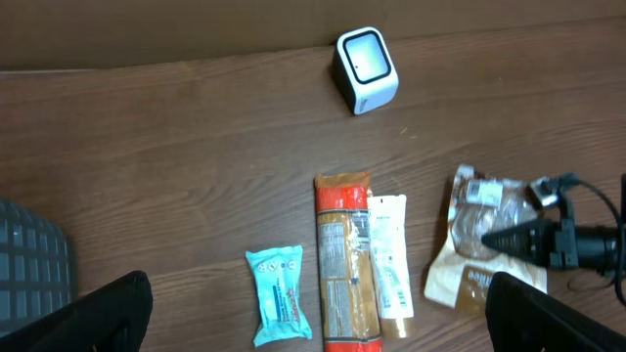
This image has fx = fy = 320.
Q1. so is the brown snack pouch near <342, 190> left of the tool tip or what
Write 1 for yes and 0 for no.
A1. 0

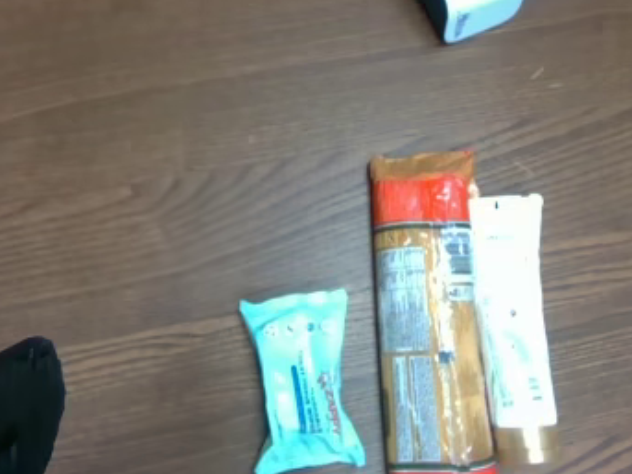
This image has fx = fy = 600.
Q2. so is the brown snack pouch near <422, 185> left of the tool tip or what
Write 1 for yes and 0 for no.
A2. 0

